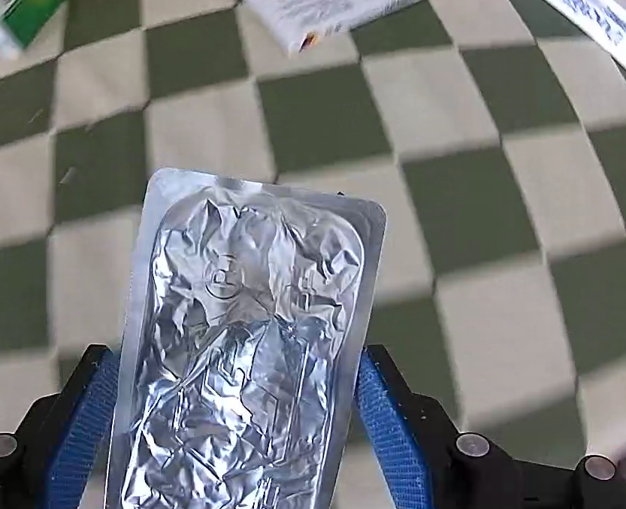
The distance between the camera and the spot at <594, 398> comes out to 9 inches.
Measured point to point, the spot at <484, 40> and the spot at <442, 203> are 6 inches apart.
The depth at the spot at <484, 40> is 12 inches.
In this image, the depth of the spot at <578, 47> is roughly 12 inches.
A string stretched from the spot at <535, 77> to the spot at <39, 122> would measure 15 inches.
The actual distance between the spot at <578, 47> and the spot at <594, 398> is close to 10 inches.
